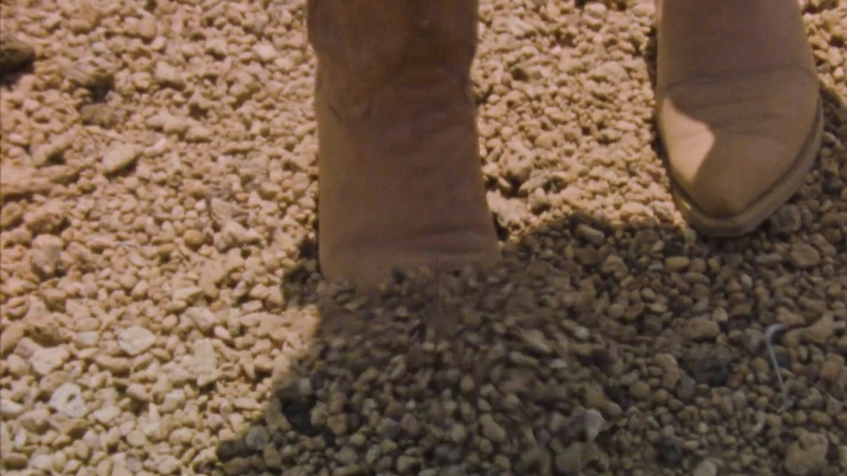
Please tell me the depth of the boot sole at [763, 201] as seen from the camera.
Looks like 97.1 cm.
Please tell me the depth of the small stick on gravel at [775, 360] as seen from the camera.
Looks like 92.5 cm.
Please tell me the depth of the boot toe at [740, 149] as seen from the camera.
Looks like 97.8 cm.
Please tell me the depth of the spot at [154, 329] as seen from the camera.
Looks like 93.5 cm.
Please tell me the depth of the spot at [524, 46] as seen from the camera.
Looks like 107.4 cm.
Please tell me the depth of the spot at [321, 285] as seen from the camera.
Looks like 93.6 cm.
